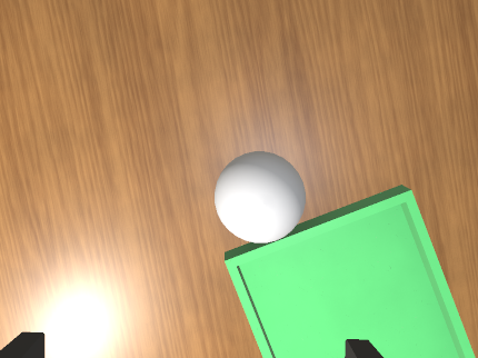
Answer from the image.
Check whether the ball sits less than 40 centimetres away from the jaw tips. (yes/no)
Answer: yes
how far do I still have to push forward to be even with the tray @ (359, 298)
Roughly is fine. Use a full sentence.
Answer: In the pointing direction, the distance still to close between the jaws and the tray is 26 centimetres.
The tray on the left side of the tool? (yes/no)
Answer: no
